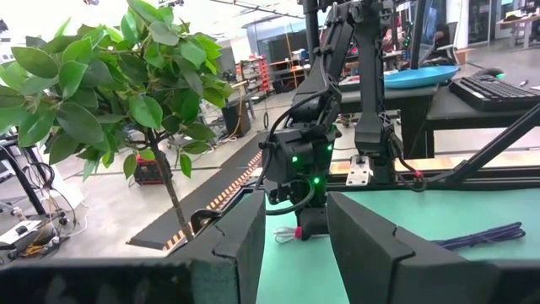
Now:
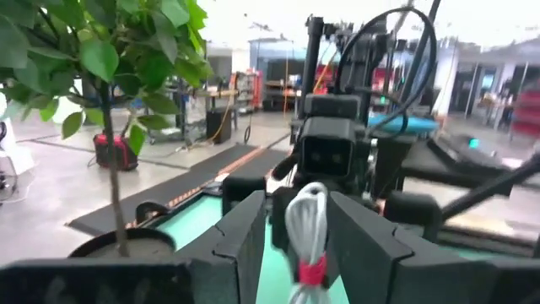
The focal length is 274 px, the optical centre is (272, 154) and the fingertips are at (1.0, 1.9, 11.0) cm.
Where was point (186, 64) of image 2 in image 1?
[208, 89]
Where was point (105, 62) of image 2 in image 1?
[152, 113]
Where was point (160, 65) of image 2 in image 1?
[191, 100]
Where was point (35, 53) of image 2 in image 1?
[103, 123]
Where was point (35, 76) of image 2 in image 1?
[106, 141]
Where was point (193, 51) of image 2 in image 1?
[212, 76]
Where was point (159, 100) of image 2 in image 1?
[197, 129]
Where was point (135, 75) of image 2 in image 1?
[173, 114]
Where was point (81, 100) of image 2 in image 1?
[133, 145]
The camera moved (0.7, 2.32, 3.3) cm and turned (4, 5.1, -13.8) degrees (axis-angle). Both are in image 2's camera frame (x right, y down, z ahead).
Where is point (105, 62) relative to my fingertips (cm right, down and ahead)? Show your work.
Same point in image 1: (152, 113)
Lens distortion: small
Without the rotation = (152, 113) rotated by (-4, -5.1, 13.8) degrees = (135, 100)
Shift in y = 100 − 62 = 38 px
Pixels from centre = 100 − 154 = -54 px
Depth = (focal length × move down − pixels from centre × move ahead) / shift = (274 × 2.32 − (-54) × 3.3) / 38 = (635.68 − (-178.2)) / 38 = 813.88 / 38 = 21.4 cm
Right of the camera ≈ -13.2 cm
Down from the camera ≈ -7.3 cm
Offset = (right, down, depth) − fingertips = (-13.2, -7.3, 21.4) − (1.0, 1.9, 11.0) = (-14.2, -9.2, 10.4) cm
If I closed now, would that point be between the fingertips? no
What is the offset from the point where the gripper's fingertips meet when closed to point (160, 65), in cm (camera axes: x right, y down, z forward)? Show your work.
Same point in image 1: (191, 100)
Lens distortion: small
Without the rotation = (191, 100) rotated by (-4, -5.1, 13.8) degrees = (179, 97)
Shift in y = 97 − 65 = 32 px
Pixels from centre = 97 − 154 = -57 px
Depth = (focal length × move down − pixels from centre × move ahead) / shift = (274 × 2.32 − (-57) × 3.3) / 32 = (635.68 − (-188.1)) / 32 = 823.78 / 32 = 25.7 cm
Right of the camera = (x − centre x) × depth / focal length = (160 − 272) × 25.7 / 274 = -10.5 cm
Down from the camera = (y − centre y) × depth / focal length = (65 − 154) × 25.7 / 274 = -8.3 cm
Offset = (right, down, depth) − fingertips = (-10.5, -8.3, 25.7) − (1.0, 1.9, 11.0) = (-11.5, -10.2, 14.7) cm
If I closed now, would that point be between the fingertips? no
